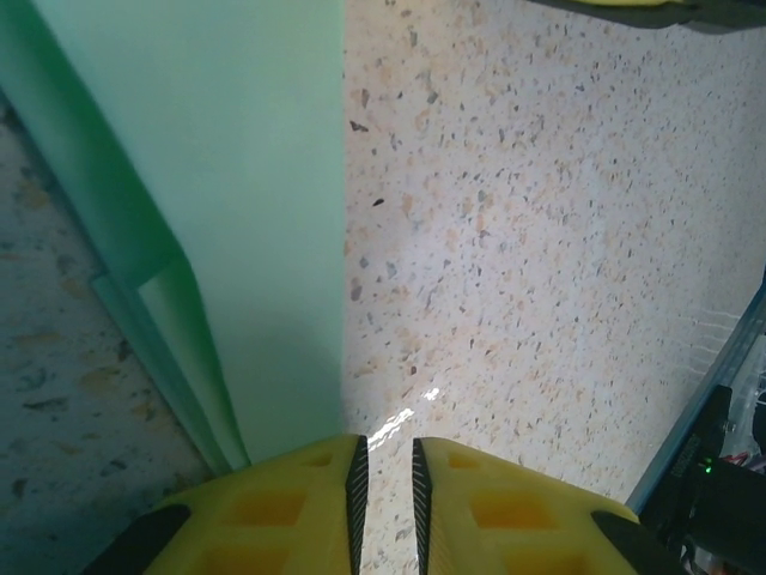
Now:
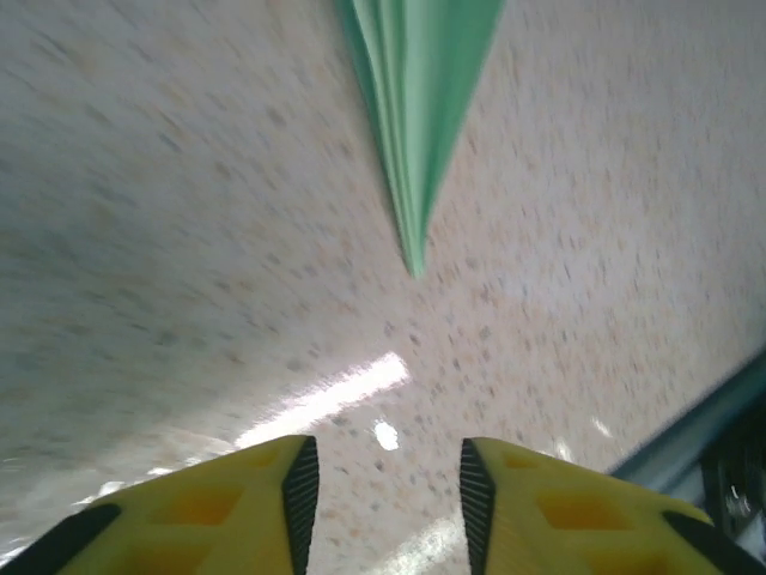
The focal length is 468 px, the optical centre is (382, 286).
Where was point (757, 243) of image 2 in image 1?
[690, 321]
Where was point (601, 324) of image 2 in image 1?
hidden
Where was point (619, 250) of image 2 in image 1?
[576, 403]
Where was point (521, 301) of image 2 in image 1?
hidden
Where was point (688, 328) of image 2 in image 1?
[626, 442]
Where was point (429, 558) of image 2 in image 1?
out of view
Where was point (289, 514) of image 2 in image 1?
on the gripper
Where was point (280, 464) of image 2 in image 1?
on the gripper
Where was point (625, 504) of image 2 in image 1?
on the gripper
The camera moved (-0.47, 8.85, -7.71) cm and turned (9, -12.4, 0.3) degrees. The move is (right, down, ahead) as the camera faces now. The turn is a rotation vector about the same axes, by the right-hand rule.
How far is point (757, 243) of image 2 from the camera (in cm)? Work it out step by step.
Same point in image 1: (690, 321)
Lens distortion: small
With the camera's turn undone = (690, 321) rotated by (-9, 12.4, -0.3) degrees = (875, 409)
Shift in y = 409 - 243 = 166 px
Pixels from centre = 409 - 286 = 123 px
Depth = (focal length * move down - pixels from centre * move ahead) / shift = (468 * 8.85 - 123 * (-7.71)) / 166 = (4141.8 - (-948.33)) / 166 = 5090.13 / 166 = 30.7 cm
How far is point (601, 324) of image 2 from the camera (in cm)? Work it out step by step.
Same point in image 1: hidden, so can't triangulate
Depth ~ 22.3 cm
